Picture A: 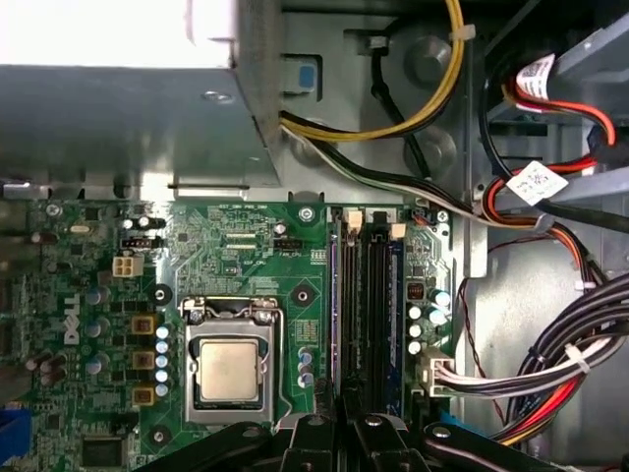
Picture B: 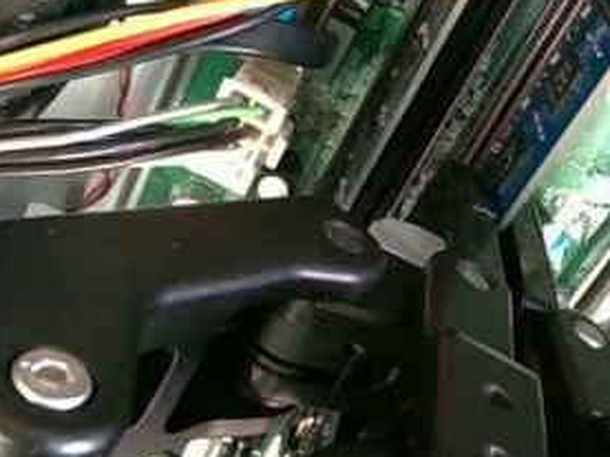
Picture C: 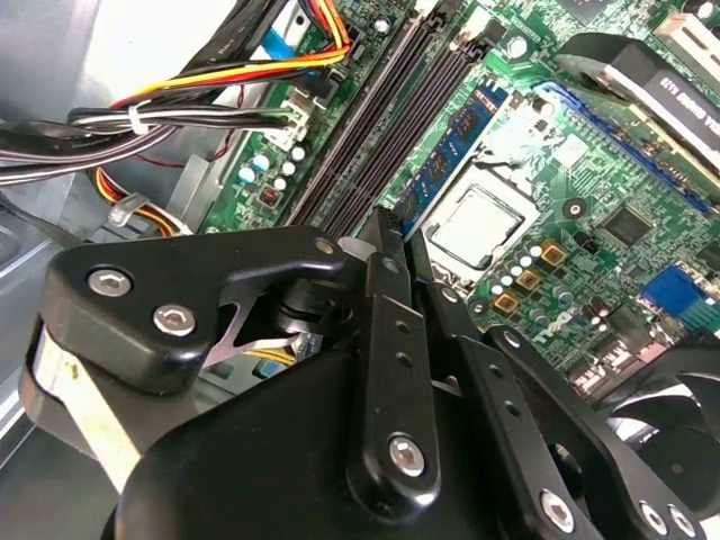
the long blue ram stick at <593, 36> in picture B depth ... 15.0 centimeters
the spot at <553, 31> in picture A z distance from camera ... 15.2 centimeters
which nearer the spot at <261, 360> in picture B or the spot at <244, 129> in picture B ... The spot at <261, 360> in picture B
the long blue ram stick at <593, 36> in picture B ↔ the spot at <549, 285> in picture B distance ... 4.5 centimeters
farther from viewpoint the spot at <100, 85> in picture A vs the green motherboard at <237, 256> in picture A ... The green motherboard at <237, 256> in picture A
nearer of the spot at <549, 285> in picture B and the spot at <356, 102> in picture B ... The spot at <549, 285> in picture B
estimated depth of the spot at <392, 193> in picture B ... 17.6 centimeters
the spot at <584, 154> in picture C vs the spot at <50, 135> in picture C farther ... The spot at <584, 154> in picture C
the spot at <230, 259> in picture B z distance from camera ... 10.5 centimeters
